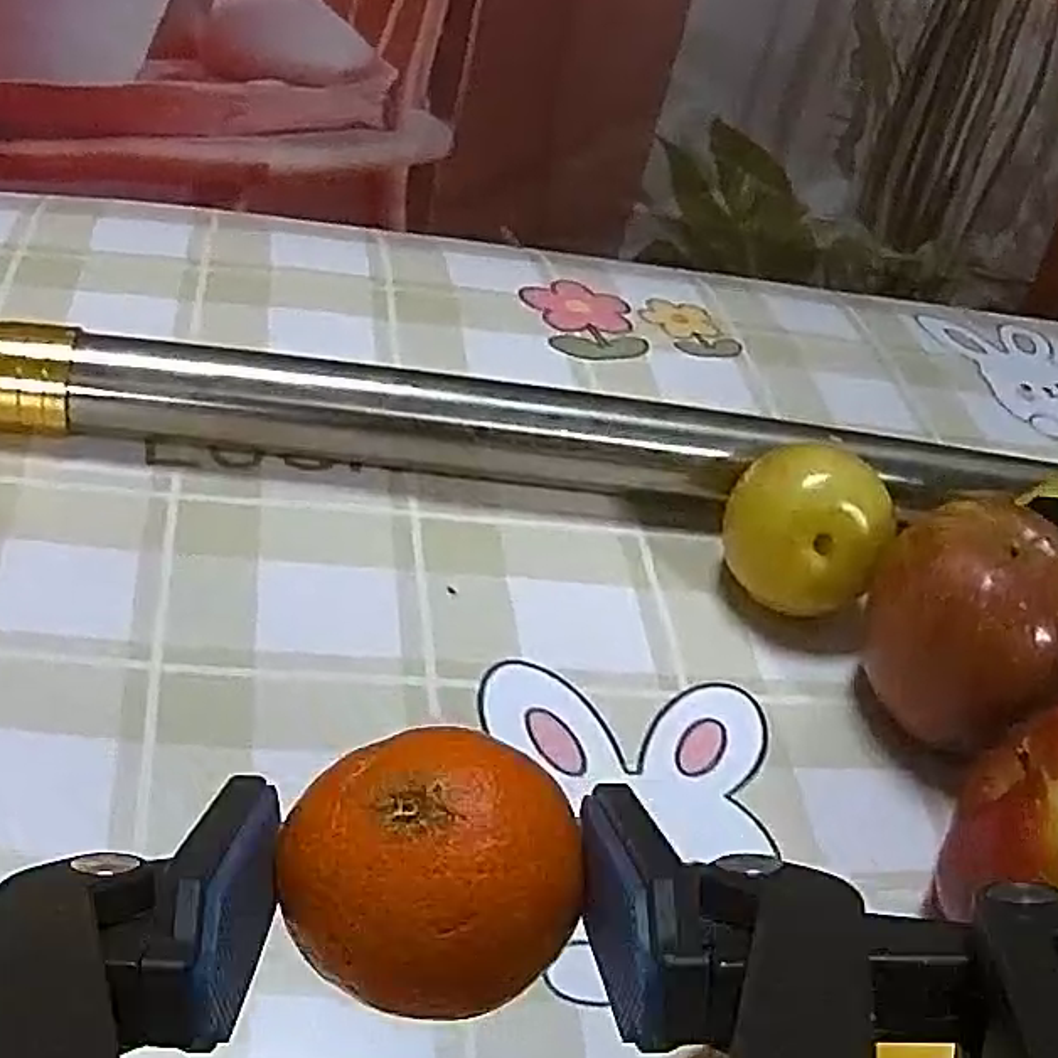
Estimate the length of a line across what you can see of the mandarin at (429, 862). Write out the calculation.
True size ≈ 3.4 cm
Edge pixels: (429, 726), (429, 1020)
Size in the image = 1020 − 726 = 294 px
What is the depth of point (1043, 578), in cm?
29.0
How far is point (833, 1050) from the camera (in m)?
0.07
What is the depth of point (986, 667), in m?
0.28
